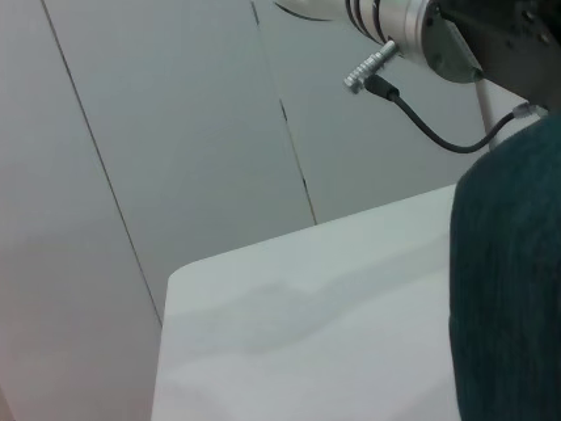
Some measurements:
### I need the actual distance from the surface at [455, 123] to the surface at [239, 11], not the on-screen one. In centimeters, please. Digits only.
46.5

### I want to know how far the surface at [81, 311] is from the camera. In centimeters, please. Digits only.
167.8

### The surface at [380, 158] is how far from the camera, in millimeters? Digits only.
1549

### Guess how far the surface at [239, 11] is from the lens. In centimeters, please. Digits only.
147.5

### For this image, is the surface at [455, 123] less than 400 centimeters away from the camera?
Yes.

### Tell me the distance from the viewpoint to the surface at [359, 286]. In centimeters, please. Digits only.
62.3

